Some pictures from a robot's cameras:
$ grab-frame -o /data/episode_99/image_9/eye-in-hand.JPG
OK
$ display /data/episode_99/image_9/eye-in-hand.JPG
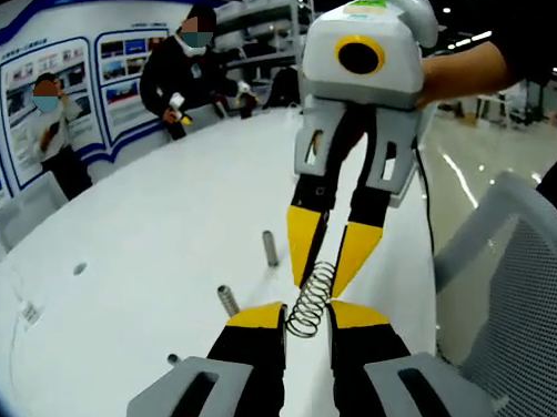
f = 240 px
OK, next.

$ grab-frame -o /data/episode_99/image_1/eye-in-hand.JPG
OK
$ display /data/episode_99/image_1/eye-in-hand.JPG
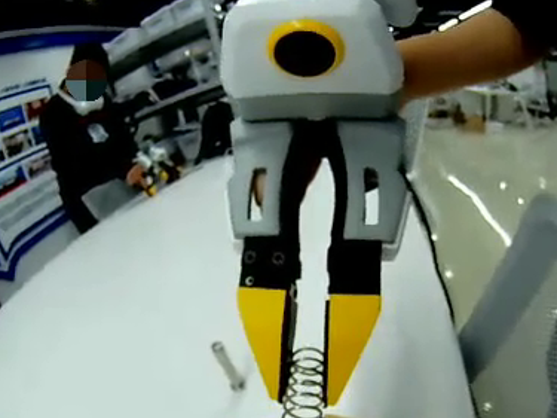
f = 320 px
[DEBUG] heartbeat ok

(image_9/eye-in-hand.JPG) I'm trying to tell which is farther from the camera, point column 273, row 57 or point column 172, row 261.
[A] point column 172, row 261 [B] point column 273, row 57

B

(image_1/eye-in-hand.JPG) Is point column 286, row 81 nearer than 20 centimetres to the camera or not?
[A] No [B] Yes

B

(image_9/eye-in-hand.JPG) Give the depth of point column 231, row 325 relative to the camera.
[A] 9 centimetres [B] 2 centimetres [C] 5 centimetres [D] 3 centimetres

A

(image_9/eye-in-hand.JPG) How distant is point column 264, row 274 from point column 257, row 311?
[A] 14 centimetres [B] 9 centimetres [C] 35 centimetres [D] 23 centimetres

D

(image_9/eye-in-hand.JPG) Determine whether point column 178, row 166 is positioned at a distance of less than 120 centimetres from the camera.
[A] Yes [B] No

A

